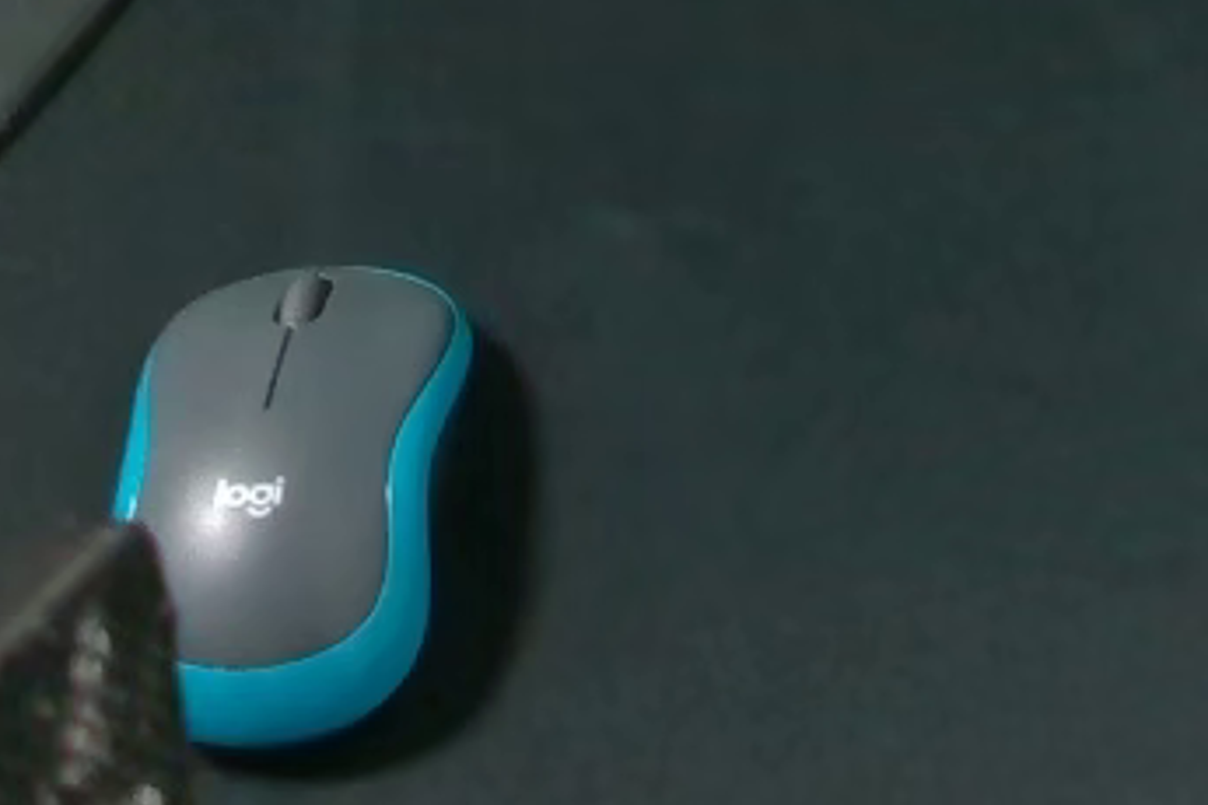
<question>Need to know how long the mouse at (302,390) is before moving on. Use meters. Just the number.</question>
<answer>0.088</answer>
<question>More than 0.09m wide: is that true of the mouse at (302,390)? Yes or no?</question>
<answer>no</answer>
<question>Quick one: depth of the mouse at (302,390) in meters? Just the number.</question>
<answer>0.378</answer>
